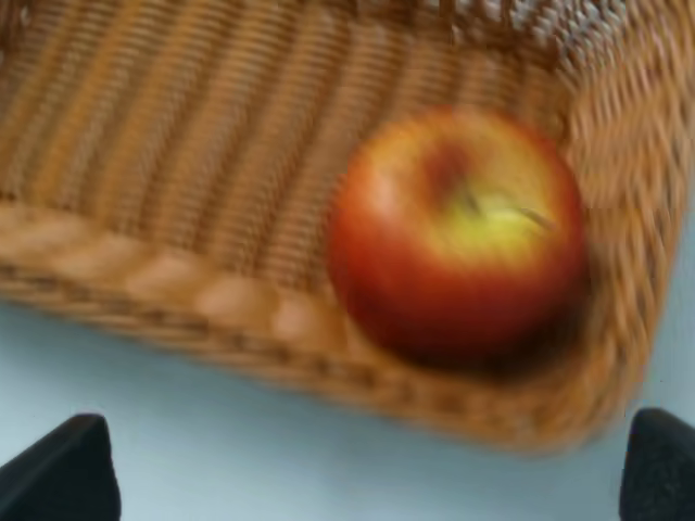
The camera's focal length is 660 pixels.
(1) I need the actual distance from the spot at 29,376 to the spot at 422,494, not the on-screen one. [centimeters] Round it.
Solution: 15 centimeters
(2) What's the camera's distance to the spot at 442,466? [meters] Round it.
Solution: 0.25 meters
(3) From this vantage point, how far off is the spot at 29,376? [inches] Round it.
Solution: 10 inches
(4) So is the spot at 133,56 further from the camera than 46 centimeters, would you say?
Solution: No
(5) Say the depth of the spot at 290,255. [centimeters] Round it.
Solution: 26 centimeters
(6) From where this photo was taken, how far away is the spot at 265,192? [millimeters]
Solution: 263 millimeters
